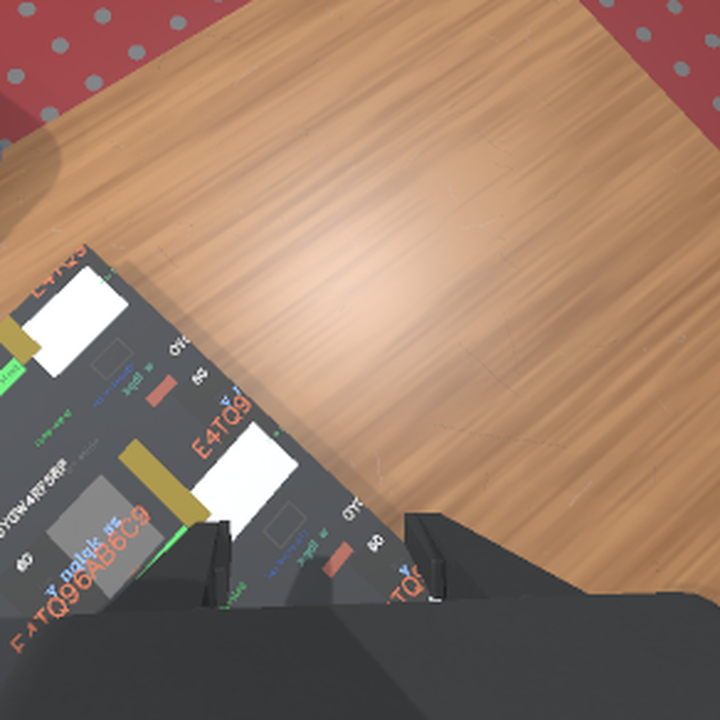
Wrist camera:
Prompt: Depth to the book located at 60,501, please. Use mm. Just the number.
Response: 172

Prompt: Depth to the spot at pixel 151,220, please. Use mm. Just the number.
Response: 198

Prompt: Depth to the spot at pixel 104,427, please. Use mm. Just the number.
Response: 177

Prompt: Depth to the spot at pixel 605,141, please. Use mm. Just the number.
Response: 238

